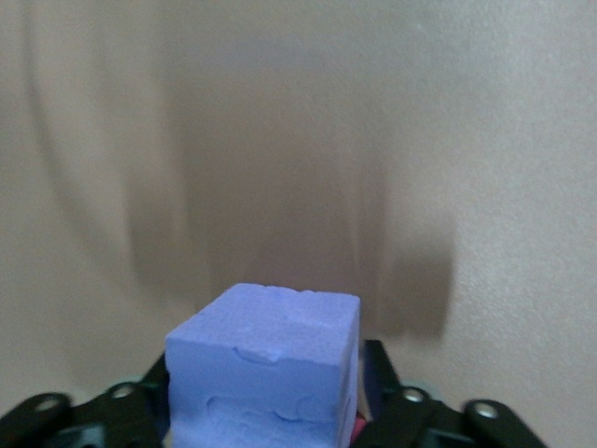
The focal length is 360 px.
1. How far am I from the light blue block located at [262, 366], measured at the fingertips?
0.063 m.
